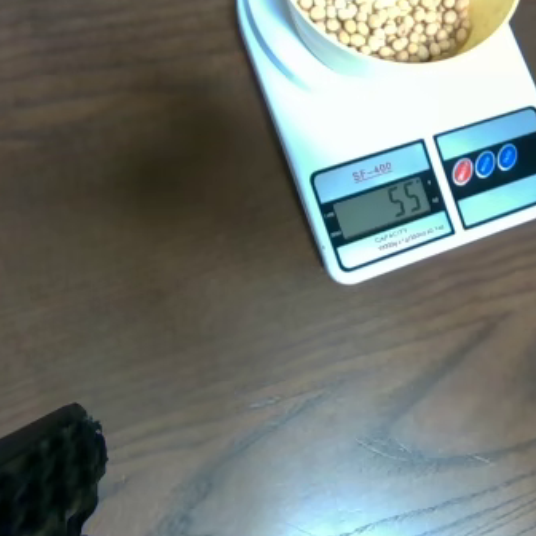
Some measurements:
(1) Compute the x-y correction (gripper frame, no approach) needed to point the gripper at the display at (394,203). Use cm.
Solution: 2.9 cm right, 2.3 cm down.
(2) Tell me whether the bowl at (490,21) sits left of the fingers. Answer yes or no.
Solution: No.
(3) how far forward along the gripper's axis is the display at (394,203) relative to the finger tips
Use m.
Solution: 0.194 m.
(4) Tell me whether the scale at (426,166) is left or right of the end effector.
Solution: Right.
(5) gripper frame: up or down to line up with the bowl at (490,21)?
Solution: Up.
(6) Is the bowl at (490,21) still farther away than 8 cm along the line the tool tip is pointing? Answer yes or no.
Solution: Yes.
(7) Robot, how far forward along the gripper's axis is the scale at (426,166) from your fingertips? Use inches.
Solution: 8.1 in.
